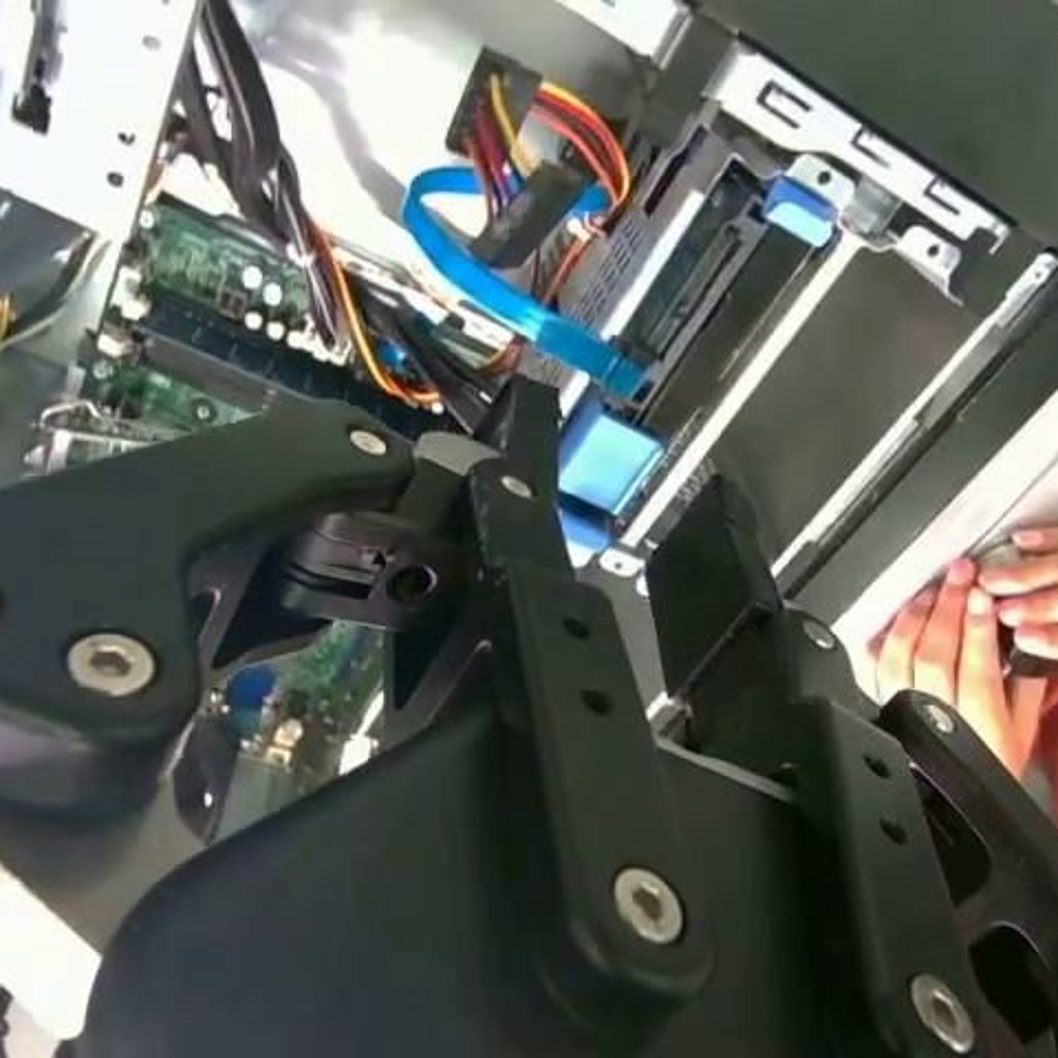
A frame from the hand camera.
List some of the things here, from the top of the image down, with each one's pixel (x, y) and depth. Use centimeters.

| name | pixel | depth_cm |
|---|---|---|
| black power connector | [521, 84] | 20.2 |
| black power connector | [545, 199] | 17.6 |
| green circuit board | [219, 265] | 34.9 |
| green circuit board | [126, 391] | 37.7 |
| green circuit board | [333, 679] | 48.6 |

